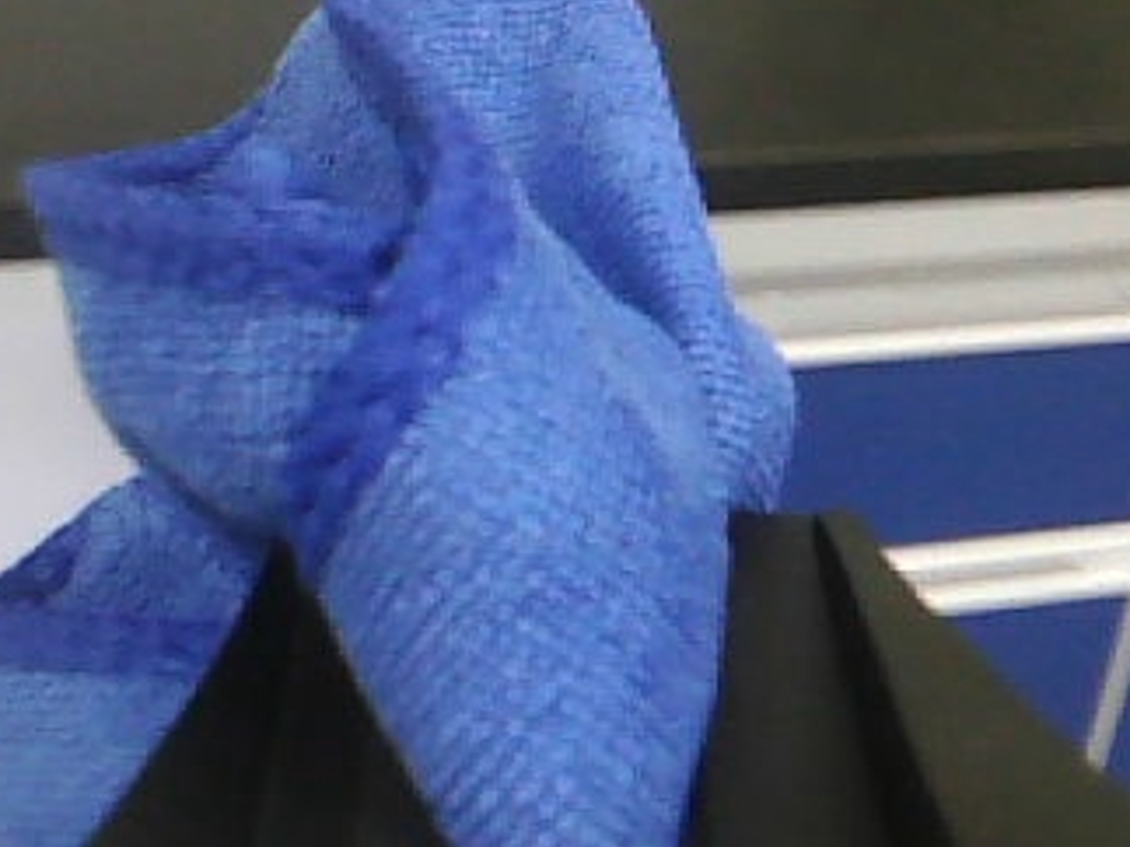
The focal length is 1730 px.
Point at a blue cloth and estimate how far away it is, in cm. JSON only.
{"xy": [407, 323], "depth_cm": 9.9}
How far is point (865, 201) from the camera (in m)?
0.625
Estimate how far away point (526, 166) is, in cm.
13.8
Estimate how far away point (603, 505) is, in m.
0.097
